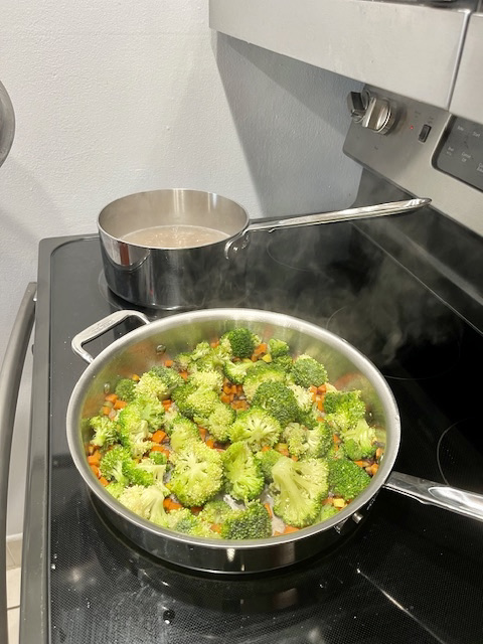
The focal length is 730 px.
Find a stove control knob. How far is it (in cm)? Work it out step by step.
Position in the image: (371, 111)
Edge pixels: (348, 96), (392, 125)
Apparent size = sqrt((392 - 348)^2 + (125 - 96)^2) = 53 px
True size ≈ 6.0 cm
Distance = focal length * true size / apparent size = 730 * 6.0 / 53 = 82.6 cm
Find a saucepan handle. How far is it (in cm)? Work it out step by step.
Position in the image: (101, 330)
Edge pixels: (72, 349), (138, 311)
Apparent size = sqrt((138 - 72)^2 + (349 - 311)^2) = 76 px
True size ≈ 7.5 cm
Distance = focal length * true size / apparent size = 730 * 7.5 / 76 = 72.0 cm
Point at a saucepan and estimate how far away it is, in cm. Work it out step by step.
Position in the image: (191, 244)
Edge pixels: (104, 259), (427, 201)
Apparent size = sqrt((427 - 104)^2 + (259 - 201)^2) = 328 px
True size ≈ 36.9 cm
Distance = focal length * true size / apparent size = 730 * 36.9 / 328 = 82.1 cm
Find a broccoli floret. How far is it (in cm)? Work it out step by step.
Position in the image: (299, 489)
Edge pixels: (296, 526), (302, 461)
Apparent size = sqrt((302 - 296)^2 + (526 - 461)^2) = 65 px
True size ≈ 5.6 cm
Distance = focal length * true size / apparent size = 730 * 5.6 / 65 = 62.9 cm
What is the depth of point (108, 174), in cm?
94.2
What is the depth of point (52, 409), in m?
0.702
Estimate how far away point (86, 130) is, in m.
0.901
